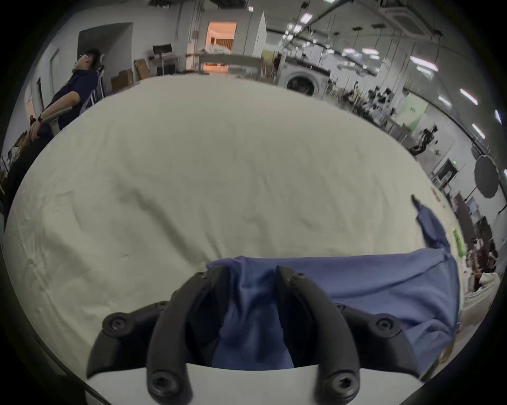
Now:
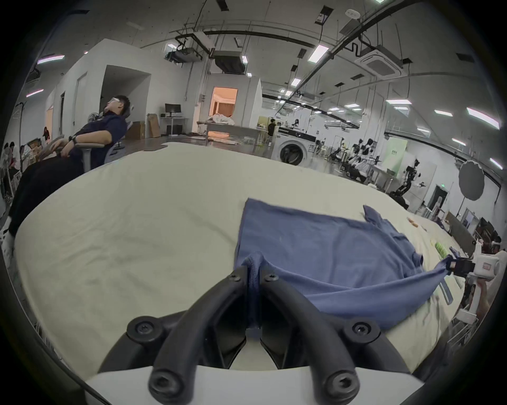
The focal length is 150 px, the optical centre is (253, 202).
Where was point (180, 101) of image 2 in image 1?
[170, 41]
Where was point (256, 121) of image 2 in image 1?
[259, 54]
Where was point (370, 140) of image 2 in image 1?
[387, 90]
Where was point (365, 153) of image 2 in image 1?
[381, 102]
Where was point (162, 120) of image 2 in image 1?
[151, 63]
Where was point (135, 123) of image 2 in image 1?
[121, 72]
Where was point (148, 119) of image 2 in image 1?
[134, 66]
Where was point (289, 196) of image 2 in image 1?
[304, 129]
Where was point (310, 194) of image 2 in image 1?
[333, 131]
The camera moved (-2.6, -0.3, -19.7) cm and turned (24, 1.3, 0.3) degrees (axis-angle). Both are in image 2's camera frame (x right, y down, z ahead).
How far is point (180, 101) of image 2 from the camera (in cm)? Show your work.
In image 1: (170, 41)
Lens distortion: too large to triangulate
Depth: about 495.3 cm
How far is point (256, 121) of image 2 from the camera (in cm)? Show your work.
In image 1: (259, 54)
Lens distortion: too large to triangulate
Depth: about 692.1 cm
